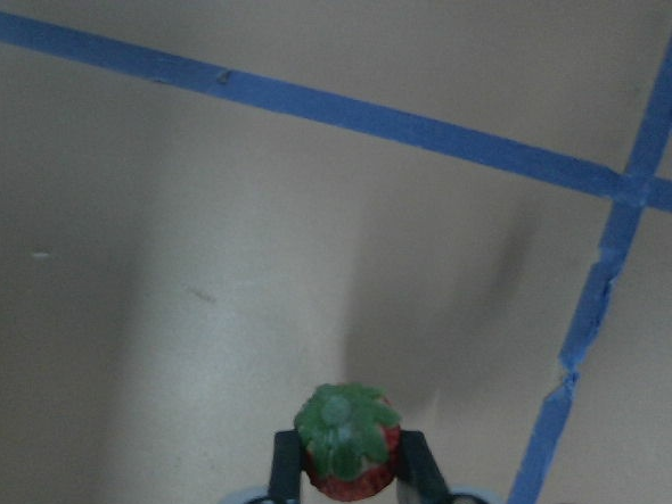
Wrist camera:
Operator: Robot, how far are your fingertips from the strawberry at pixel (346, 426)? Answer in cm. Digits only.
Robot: 2.8
